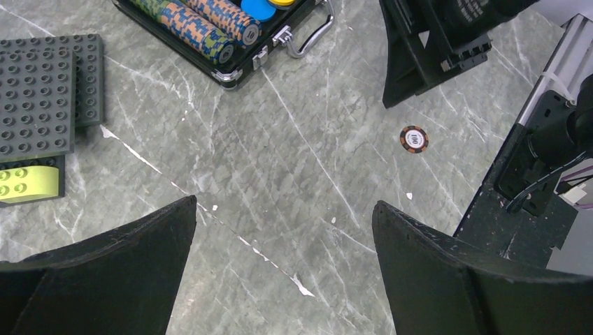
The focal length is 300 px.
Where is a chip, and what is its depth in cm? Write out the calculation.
Position in the image: (412, 136)
Edge pixels: (403, 128), (425, 149)
Span in the image = √((425 − 403)² + (149 − 128)²) = 30 px
Real span ≈ 4.1 cm
Depth = focal length × real span / span in the image = 300 × 4.1 / 30 = 41.0 cm
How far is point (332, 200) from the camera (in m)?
0.375
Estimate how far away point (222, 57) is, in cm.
38.3
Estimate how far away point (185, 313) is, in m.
0.321
